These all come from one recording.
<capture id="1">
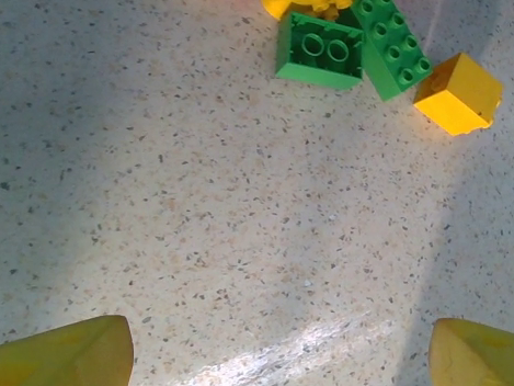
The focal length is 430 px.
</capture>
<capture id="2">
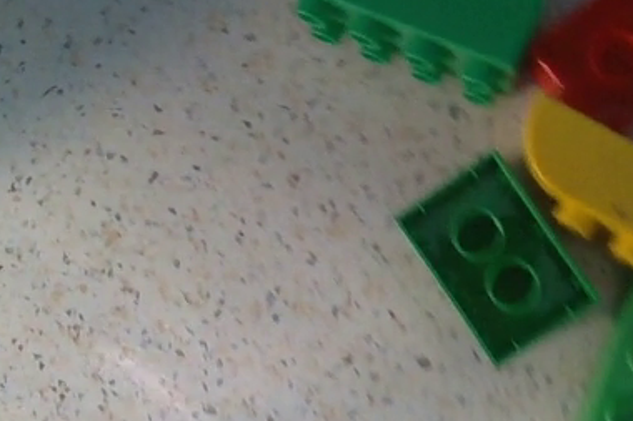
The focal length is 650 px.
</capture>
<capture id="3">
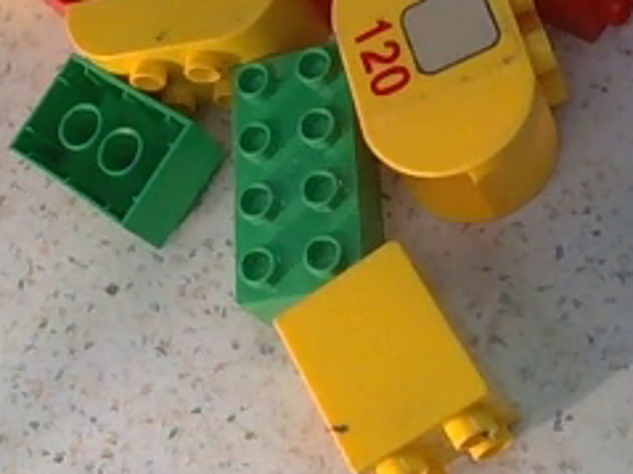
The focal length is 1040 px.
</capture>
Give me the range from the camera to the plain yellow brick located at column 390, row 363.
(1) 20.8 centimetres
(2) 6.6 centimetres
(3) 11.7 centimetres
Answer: (1)
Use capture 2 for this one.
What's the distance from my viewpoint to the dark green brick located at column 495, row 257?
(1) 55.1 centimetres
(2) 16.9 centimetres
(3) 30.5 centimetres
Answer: (2)
